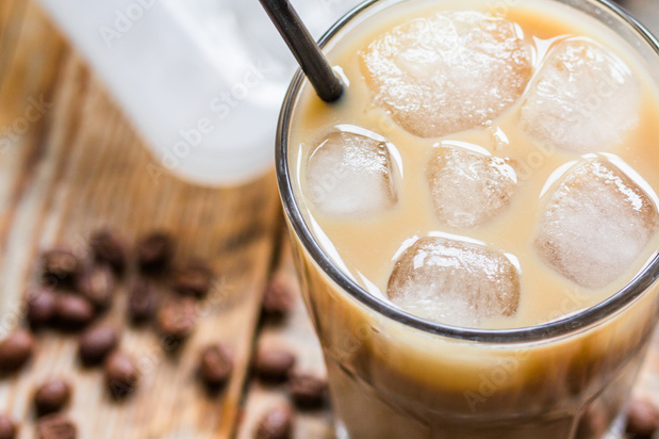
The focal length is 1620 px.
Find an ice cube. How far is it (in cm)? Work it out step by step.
Position in the image: (448, 71)
Opposite edges: (367, 82), (529, 59)
Span in pixels = sqrt((529 - 367)^2 + (82 - 59)^2) = 164 px
True span ≈ 3.3 cm
Distance = focal length * true span / span in pixels = 1620 * 3.3 / 164 = 32.6 cm
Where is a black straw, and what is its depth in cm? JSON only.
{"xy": [274, 0], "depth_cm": 30.4}
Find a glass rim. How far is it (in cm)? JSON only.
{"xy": [541, 328], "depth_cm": 29.3}
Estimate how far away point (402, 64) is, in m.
0.331
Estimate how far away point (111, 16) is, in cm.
41.1
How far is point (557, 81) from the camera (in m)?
0.329
